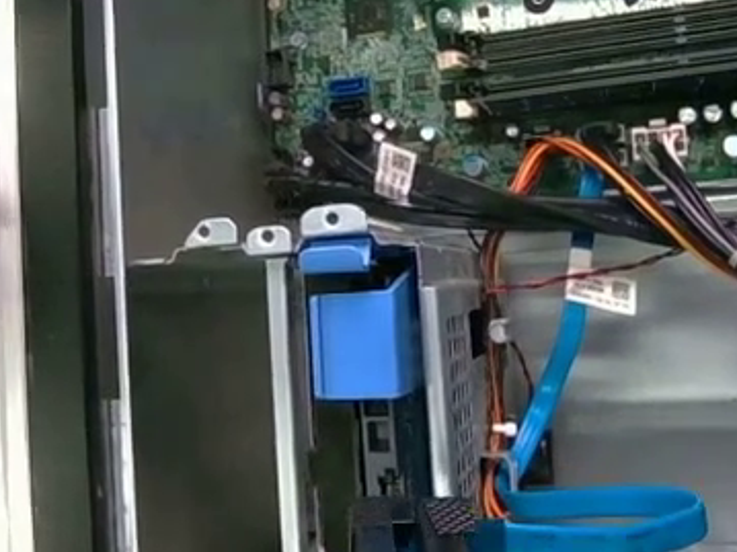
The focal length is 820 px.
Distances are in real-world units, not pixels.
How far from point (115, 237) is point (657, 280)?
0.712 feet

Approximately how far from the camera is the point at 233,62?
31.7 centimetres

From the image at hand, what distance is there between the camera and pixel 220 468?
297 mm

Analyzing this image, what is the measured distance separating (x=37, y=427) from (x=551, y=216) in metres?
0.17

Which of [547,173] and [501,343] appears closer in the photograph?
[501,343]

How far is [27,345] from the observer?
21.2cm

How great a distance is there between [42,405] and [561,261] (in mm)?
209

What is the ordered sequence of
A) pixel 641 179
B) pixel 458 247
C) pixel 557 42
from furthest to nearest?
pixel 557 42
pixel 641 179
pixel 458 247

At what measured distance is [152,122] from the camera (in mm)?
237

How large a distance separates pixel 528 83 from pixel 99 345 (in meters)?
0.19

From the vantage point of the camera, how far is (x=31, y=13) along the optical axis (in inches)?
8.30

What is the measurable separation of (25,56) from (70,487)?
11.3 cm

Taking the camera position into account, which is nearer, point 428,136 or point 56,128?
point 56,128

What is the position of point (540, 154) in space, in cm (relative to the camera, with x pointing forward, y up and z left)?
(29.3, 4.4, -6.2)

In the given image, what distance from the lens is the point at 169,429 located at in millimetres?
265

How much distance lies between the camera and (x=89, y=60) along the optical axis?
21.2 cm

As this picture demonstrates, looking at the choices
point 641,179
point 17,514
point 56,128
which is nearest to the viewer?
point 56,128

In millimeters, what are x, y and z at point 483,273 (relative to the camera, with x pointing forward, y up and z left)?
(278, 1, -39)

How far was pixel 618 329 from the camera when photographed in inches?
13.17

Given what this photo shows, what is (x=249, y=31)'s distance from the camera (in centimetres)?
33.9

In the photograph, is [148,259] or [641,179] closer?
[148,259]

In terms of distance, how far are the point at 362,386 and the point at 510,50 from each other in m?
0.18

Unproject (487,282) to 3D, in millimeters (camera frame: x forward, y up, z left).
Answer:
(277, -2, -40)
